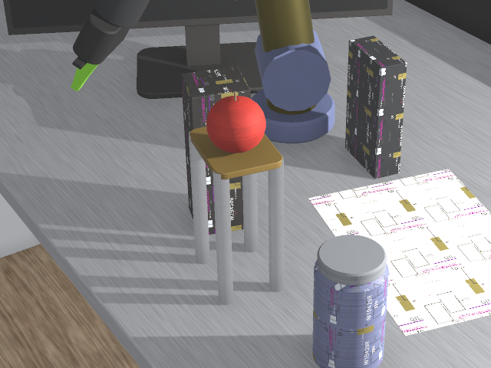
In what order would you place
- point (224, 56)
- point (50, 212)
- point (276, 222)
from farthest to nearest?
1. point (224, 56)
2. point (50, 212)
3. point (276, 222)

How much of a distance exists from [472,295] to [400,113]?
0.290 metres

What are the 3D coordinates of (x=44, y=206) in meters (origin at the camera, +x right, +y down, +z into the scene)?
(-0.269, 0.030, 1.435)

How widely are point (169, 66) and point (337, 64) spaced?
0.905ft

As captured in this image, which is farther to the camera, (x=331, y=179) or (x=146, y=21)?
(x=146, y=21)

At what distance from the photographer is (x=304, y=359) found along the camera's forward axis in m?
1.172

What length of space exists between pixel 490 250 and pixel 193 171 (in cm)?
38.7

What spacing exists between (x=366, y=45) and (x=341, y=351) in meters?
0.484

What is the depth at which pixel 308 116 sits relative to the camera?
155.4cm

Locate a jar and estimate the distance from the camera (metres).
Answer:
[350,303], 1.084 metres

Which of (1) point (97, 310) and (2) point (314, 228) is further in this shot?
(2) point (314, 228)

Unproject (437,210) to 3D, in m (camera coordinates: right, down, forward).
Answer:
(0.253, 0.035, 1.408)

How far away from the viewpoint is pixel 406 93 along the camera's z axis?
168.0cm

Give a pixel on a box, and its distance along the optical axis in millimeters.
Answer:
(375, 106), 1421 millimeters

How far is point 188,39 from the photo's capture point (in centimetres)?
173.0

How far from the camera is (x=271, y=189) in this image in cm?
119.5

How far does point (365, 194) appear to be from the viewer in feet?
4.737

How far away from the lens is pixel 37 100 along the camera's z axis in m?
1.688

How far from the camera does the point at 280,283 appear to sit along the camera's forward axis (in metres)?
1.266
